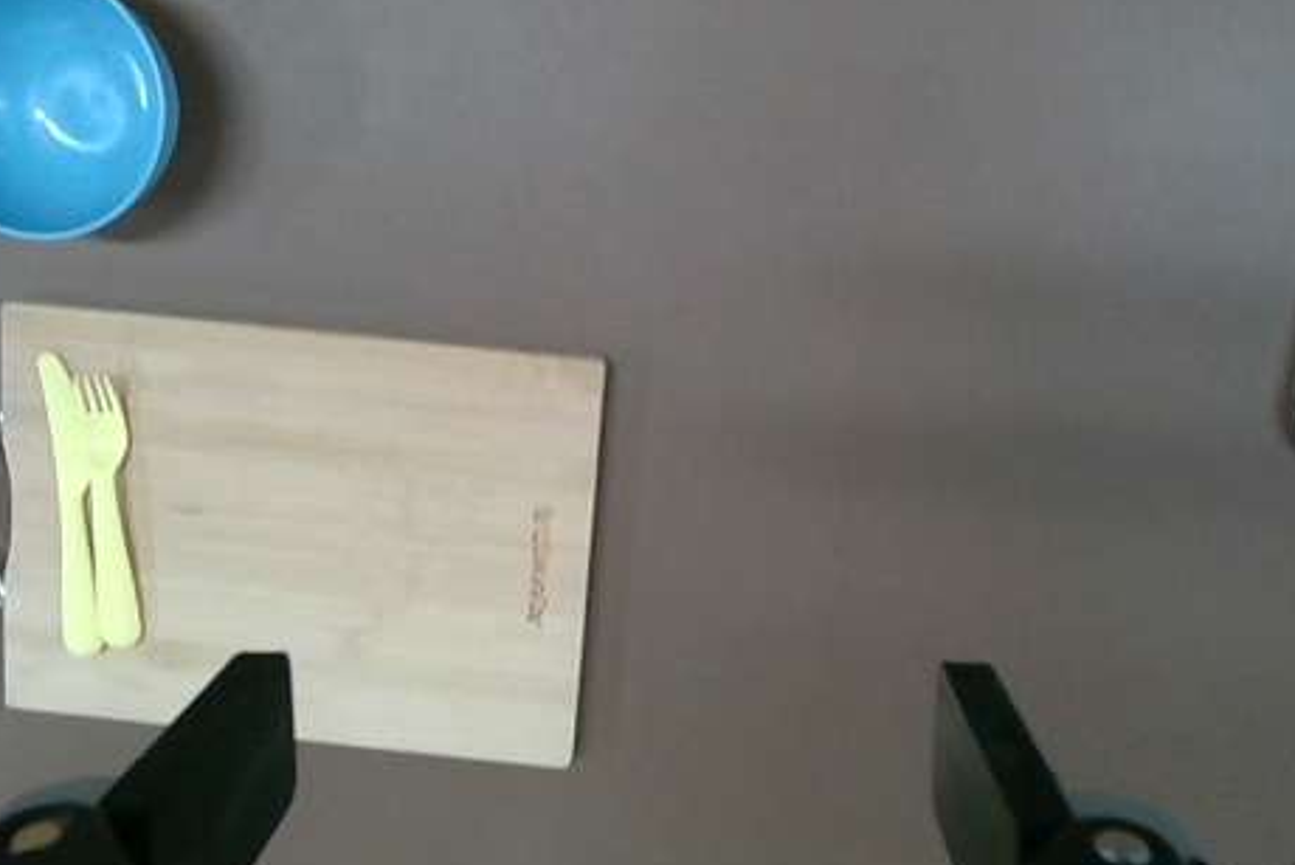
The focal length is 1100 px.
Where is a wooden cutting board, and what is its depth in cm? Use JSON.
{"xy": [339, 542], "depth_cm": 60.5}
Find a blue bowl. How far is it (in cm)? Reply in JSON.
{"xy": [35, 97], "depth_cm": 56.8}
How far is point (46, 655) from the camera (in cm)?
62.2
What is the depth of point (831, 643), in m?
0.62
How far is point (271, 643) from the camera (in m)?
0.61
